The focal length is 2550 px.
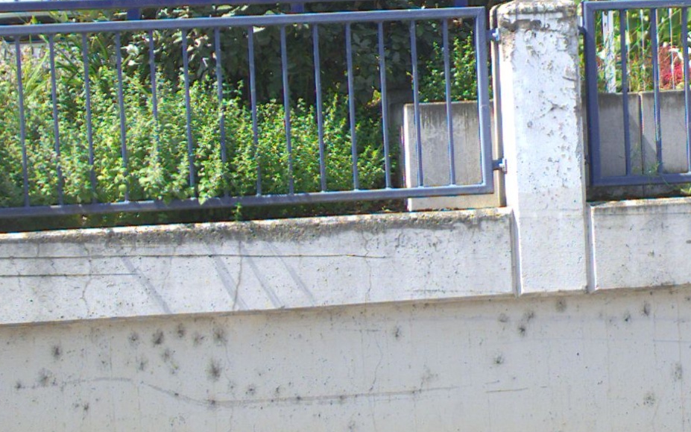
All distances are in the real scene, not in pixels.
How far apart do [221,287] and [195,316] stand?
0.15 m

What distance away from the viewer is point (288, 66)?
10.9 meters

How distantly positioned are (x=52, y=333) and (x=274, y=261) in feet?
2.98

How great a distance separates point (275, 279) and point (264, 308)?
0.13 meters

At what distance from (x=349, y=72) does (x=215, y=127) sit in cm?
111

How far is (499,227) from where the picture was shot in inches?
400

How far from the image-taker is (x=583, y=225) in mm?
10189

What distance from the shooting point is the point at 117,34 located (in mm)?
10080

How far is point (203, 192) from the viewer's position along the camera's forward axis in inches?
400

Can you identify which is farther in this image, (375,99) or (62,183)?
(375,99)

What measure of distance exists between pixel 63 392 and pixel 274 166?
1218mm

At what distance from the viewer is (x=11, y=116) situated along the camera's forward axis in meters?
10.3

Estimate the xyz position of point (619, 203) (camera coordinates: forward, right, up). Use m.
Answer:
(10.53, 1.13, 0.05)

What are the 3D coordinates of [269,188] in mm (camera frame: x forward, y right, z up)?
(10217, -302, 110)

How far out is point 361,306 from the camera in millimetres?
10111

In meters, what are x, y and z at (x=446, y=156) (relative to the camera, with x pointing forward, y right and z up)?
(10.45, 0.41, 0.24)

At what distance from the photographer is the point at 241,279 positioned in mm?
10066

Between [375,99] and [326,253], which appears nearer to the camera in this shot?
[326,253]

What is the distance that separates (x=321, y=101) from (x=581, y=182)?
1.49 metres

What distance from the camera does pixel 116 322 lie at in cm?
1002

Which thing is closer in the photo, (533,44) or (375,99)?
(533,44)
